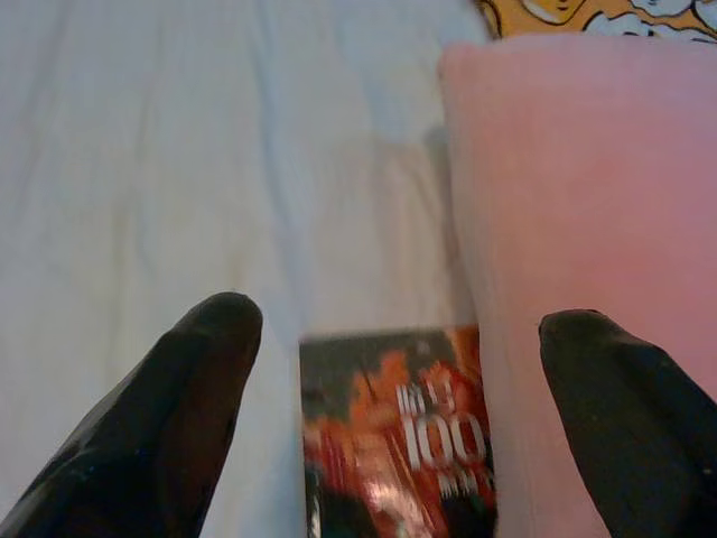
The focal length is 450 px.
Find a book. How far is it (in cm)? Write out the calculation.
Position in the image: (392, 430)
Opposite edges: (304, 439), (488, 431)
Size in pixels = √((488 − 304)² + (439 − 431)²) = 184 px
Real size ≈ 9.7 cm
Depth = focal length × real size ÷ size in pixels = 450 × 9.7 ÷ 184 = 23.7 cm
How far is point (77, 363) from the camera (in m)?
0.252
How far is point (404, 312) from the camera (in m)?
0.277
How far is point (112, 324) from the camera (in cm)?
26.6
